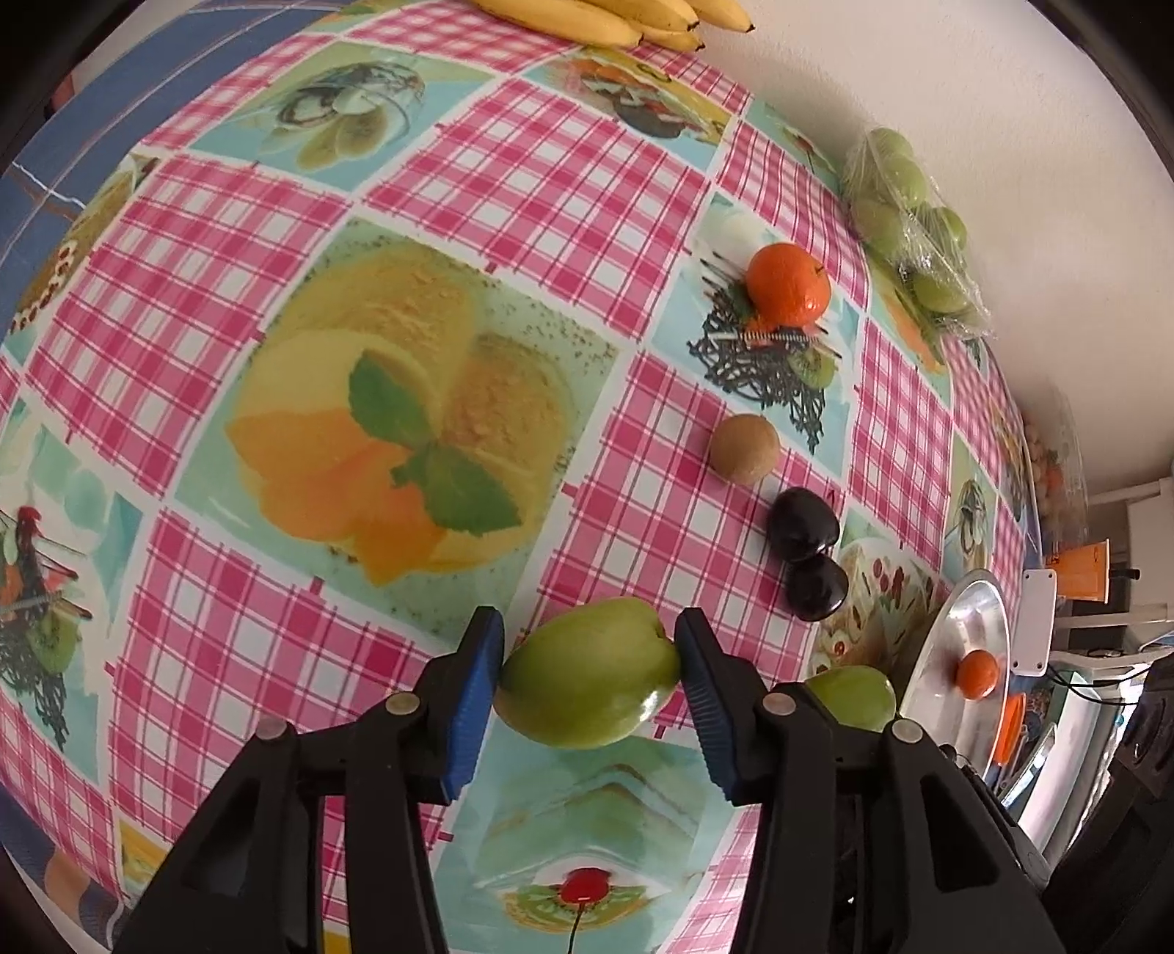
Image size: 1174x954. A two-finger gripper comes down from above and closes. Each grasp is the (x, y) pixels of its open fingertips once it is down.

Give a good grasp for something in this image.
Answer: [[734, 241], [812, 349]]

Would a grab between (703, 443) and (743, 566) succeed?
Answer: No

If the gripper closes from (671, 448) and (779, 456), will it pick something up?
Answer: Yes

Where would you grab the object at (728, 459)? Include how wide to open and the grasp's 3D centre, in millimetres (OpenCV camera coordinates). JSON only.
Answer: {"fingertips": [[710, 394], [749, 514]], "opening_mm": 47, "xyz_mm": [54, -19, 162]}

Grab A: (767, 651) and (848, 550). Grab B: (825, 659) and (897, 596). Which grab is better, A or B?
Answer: A

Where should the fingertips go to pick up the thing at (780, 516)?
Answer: [[740, 586], [841, 517]]

